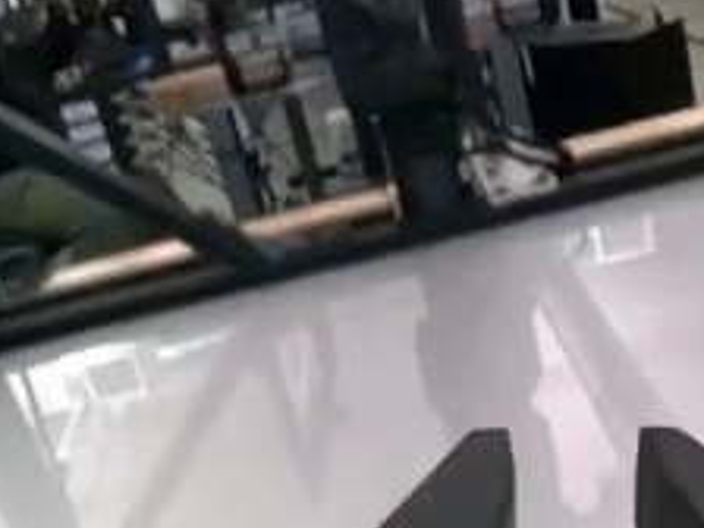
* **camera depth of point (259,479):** 47 cm.
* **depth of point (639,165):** 72 cm.
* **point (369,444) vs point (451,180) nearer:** Point (369,444).
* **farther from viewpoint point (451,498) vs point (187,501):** Point (187,501).
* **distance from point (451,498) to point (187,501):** 41 cm.
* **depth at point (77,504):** 51 cm.
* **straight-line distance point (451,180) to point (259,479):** 32 cm.
